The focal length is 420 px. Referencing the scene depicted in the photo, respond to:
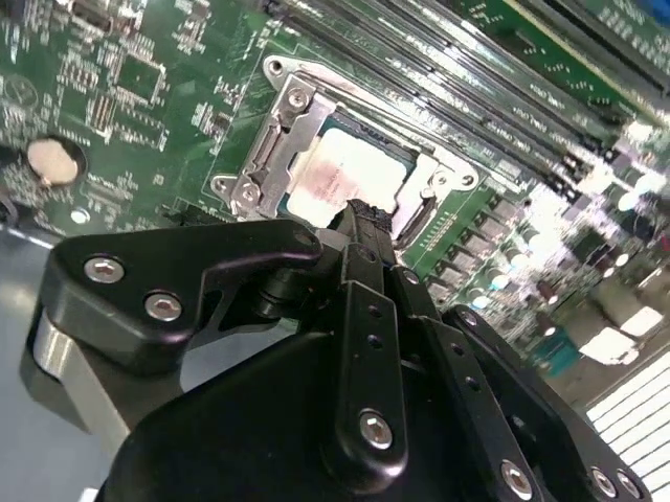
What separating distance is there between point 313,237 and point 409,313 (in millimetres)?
33

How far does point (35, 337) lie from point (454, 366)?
7.9 cm

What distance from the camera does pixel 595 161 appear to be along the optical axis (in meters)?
0.166

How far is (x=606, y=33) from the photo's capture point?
0.480ft

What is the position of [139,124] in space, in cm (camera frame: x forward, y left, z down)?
(17.1, 8.0, -5.2)

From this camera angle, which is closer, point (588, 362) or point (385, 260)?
point (385, 260)

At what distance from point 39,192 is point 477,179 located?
7.78 inches

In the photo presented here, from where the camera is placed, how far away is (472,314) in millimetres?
122

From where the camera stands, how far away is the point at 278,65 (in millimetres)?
160

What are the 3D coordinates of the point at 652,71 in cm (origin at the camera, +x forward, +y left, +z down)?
(15.3, -11.9, -6.6)

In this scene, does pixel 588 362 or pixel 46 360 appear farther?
pixel 588 362

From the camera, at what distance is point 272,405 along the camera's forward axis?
66mm

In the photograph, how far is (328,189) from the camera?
178mm

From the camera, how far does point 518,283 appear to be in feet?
0.705

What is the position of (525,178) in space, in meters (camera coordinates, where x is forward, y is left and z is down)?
(0.184, -0.086, -0.032)

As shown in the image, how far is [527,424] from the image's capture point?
0.310 ft

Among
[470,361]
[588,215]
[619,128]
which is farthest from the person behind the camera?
[588,215]

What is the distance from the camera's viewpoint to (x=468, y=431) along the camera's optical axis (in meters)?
0.071

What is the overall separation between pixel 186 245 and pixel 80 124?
12.5cm

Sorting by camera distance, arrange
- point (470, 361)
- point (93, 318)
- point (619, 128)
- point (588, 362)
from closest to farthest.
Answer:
point (93, 318)
point (470, 361)
point (619, 128)
point (588, 362)

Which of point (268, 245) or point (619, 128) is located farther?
point (619, 128)

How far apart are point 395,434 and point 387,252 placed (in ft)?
0.257

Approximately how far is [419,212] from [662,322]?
0.126m
